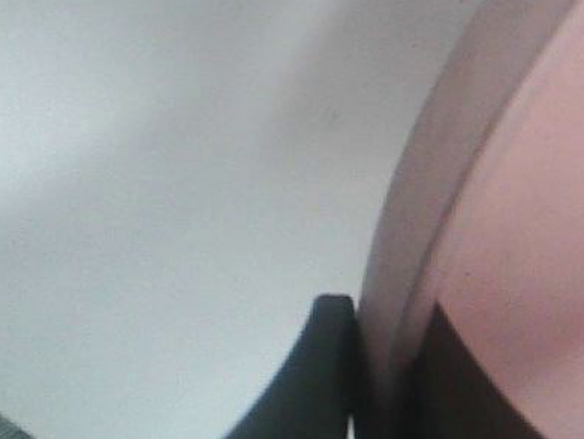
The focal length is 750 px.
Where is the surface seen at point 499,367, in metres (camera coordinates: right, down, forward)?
(0.034, 0.024, 0.123)

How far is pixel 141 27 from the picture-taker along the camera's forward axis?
180 millimetres

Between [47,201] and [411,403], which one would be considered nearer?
[411,403]

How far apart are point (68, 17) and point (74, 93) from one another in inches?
0.71

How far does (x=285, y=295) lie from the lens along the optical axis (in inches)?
9.01

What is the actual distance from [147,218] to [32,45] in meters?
0.052

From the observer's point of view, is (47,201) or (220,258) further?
(220,258)

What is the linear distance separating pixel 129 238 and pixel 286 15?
0.233ft

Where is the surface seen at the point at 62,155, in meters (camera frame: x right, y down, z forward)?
(-0.055, -0.016, 0.185)

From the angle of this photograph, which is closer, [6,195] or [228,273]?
[6,195]

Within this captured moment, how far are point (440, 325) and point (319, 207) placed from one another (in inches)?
4.68

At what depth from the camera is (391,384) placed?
96 millimetres

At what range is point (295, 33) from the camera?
0.195 metres

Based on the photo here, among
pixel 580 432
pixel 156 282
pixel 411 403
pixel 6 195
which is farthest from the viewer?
pixel 156 282

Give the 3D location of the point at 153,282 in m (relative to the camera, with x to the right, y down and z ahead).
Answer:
(-0.037, 0.017, 0.209)

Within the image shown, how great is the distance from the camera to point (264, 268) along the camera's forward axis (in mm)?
222

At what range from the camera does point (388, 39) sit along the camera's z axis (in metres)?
0.207

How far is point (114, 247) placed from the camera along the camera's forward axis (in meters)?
0.201

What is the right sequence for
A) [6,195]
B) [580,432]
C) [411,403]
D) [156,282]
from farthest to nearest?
[156,282], [6,195], [580,432], [411,403]

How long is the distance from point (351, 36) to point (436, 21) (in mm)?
28

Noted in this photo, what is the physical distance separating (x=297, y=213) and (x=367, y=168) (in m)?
0.025

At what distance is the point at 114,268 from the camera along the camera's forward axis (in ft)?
0.666

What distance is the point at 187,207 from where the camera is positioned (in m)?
0.204
